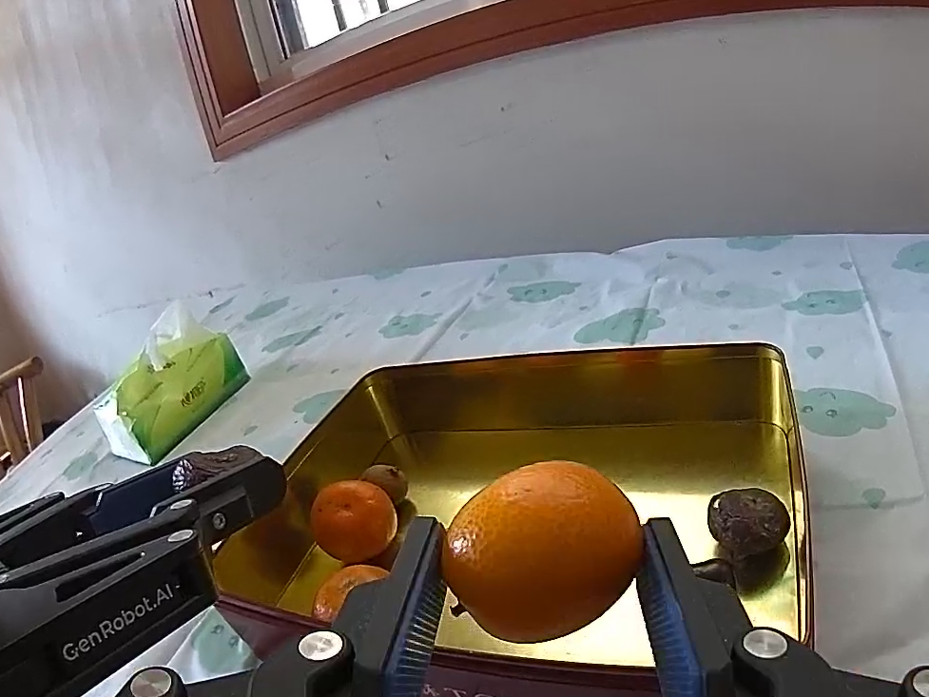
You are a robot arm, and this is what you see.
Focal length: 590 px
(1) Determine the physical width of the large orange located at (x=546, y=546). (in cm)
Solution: 3.7 cm
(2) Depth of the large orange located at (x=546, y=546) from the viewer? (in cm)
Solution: 10.1 cm
